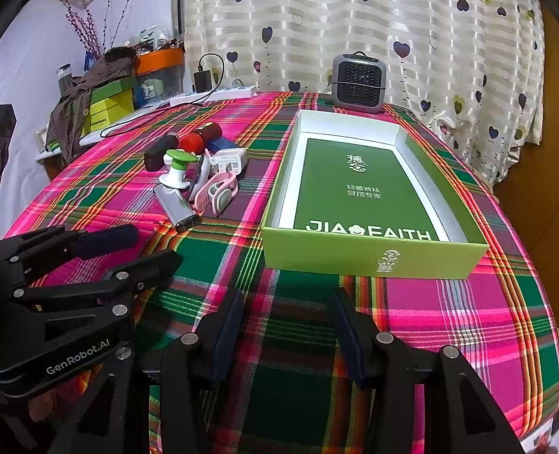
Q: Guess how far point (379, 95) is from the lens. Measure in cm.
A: 40.8 cm
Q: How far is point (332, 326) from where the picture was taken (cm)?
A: 11.3 cm
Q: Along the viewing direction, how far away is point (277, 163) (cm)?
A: 25.0 cm
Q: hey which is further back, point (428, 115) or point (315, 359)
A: Point (428, 115)
